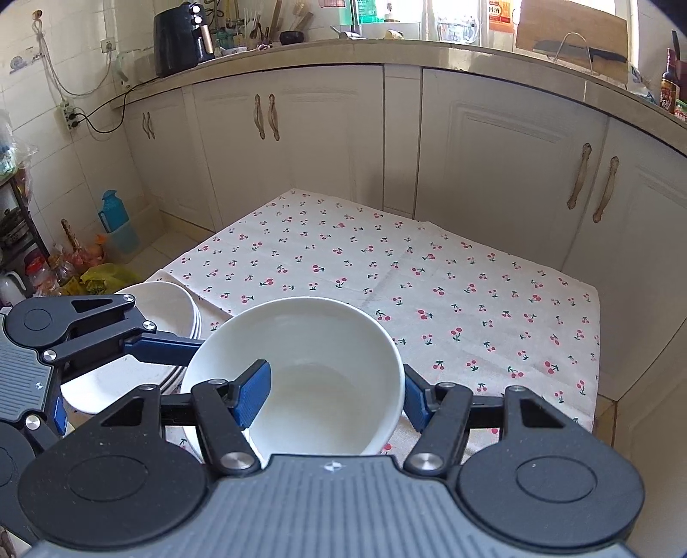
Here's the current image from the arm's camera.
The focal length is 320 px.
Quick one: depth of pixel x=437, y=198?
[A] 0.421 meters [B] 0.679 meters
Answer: B
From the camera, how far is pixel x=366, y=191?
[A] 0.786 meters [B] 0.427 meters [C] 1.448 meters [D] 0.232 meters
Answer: A
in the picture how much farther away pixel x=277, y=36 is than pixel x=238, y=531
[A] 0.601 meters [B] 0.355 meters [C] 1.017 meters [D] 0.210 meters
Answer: C
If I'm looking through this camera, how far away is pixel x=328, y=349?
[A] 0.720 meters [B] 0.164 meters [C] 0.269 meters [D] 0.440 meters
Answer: B
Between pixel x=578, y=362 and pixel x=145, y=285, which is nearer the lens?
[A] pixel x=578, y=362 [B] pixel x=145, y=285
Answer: A
